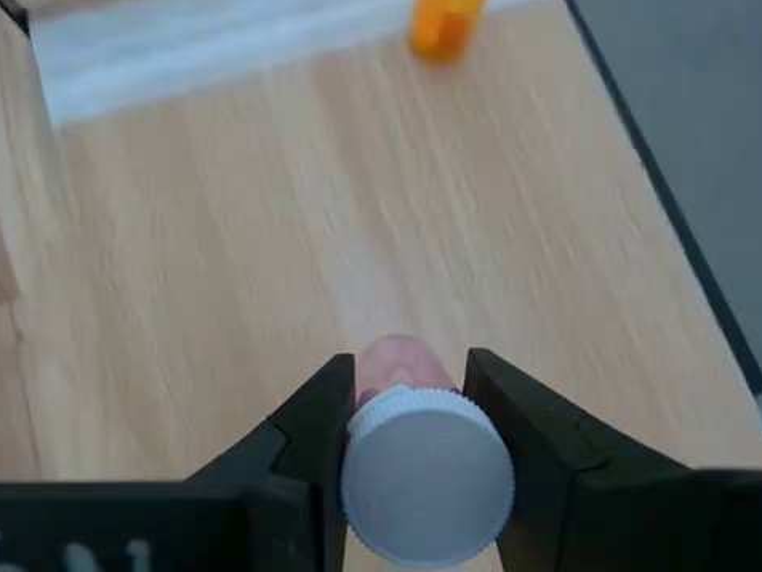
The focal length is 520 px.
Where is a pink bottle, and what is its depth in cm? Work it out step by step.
Position in the image: (421, 462)
Opposite edges: (350, 443), (510, 465)
Size in the image = sqrt((510 - 350)^2 + (465 - 443)^2) = 162 px
True size: about 2.3 cm
Depth = focal length * true size / size in the image = 520 * 2.3 / 162 = 7.4 cm
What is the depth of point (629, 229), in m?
0.18
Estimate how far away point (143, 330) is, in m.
0.16
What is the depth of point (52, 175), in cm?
33.1
